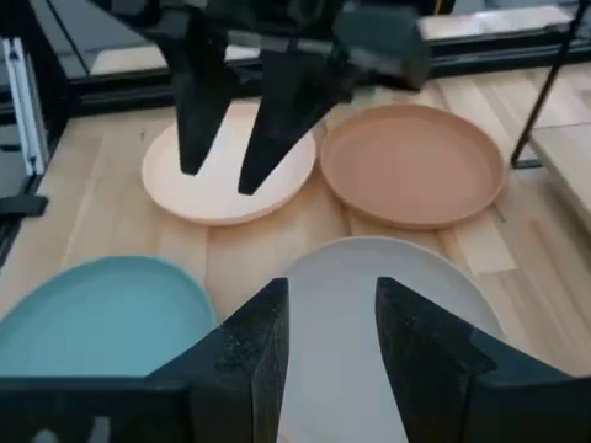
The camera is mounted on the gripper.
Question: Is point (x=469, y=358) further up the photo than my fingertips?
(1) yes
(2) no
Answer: 2

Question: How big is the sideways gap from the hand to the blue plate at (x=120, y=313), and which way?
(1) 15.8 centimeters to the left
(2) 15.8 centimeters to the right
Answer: 1

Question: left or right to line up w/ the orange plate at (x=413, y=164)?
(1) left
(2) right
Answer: 2

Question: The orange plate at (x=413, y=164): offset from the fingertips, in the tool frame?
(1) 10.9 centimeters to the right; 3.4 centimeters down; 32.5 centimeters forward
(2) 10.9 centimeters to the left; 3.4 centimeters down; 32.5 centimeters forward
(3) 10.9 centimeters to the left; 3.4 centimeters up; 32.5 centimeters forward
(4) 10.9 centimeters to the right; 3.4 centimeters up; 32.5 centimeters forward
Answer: 1

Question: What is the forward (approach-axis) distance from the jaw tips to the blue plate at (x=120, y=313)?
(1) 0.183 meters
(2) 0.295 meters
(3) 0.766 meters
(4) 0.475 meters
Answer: 1

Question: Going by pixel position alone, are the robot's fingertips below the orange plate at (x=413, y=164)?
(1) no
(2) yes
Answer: 2

